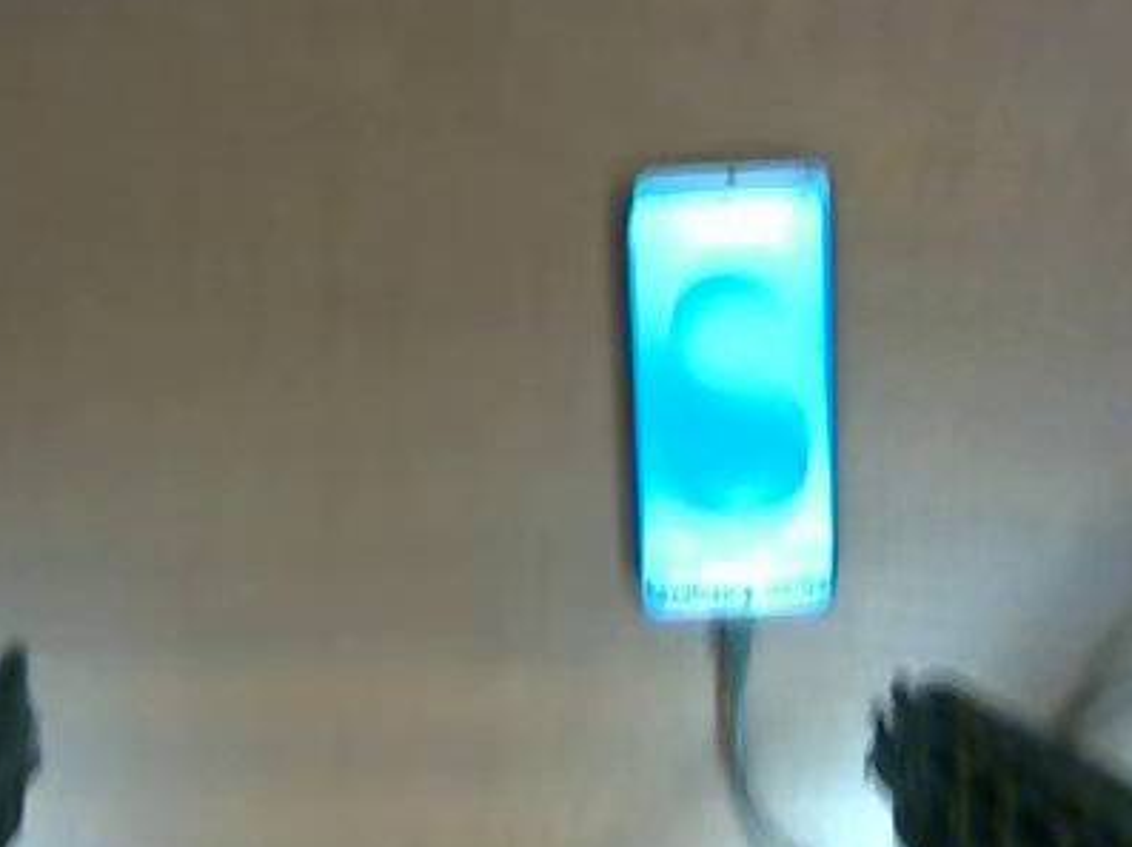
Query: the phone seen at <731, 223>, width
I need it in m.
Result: 0.076 m, roughly.
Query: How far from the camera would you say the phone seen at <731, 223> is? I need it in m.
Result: Close to 0.341 m.
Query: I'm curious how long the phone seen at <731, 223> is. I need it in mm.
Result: It comes to about 172 mm.
